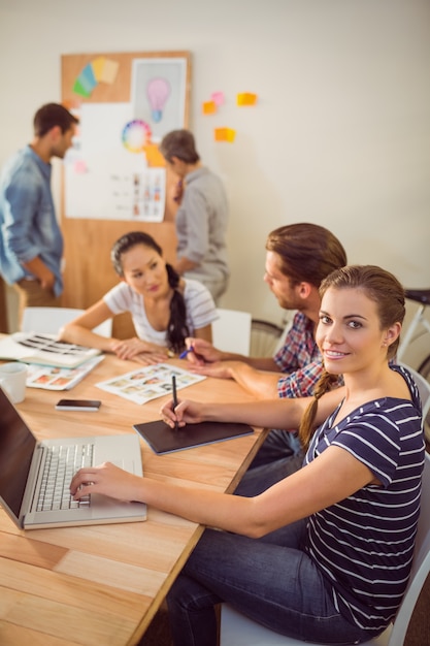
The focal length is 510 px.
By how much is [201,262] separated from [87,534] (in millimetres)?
2274

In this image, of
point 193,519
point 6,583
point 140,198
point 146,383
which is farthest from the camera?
point 140,198

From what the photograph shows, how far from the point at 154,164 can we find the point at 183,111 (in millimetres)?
377

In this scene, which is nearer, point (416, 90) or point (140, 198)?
point (416, 90)

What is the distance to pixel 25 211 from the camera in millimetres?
2717

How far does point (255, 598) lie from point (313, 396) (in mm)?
505

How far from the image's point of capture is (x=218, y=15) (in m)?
3.08

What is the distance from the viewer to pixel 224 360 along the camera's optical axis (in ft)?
6.13

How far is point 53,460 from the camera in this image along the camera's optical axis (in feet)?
3.71

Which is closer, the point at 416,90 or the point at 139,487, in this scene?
the point at 139,487

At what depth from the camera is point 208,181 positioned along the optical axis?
114 inches

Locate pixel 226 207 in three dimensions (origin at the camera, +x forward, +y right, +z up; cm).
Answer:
(303, 7, 68)

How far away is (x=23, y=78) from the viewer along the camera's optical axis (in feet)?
11.8

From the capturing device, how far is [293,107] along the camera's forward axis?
3.05 m

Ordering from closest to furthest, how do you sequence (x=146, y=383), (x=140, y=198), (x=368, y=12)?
(x=146, y=383) < (x=368, y=12) < (x=140, y=198)

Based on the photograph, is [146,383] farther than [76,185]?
No

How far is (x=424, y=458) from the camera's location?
40.1 inches

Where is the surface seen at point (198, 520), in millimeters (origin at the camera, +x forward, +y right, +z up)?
(946, -31, -367)

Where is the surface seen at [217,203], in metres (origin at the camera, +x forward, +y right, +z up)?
(2.94, 0.01, 0.69)

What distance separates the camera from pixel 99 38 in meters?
3.35

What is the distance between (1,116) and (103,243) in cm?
126

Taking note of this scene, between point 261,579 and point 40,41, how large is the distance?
371cm

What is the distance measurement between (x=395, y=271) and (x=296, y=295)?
170 cm
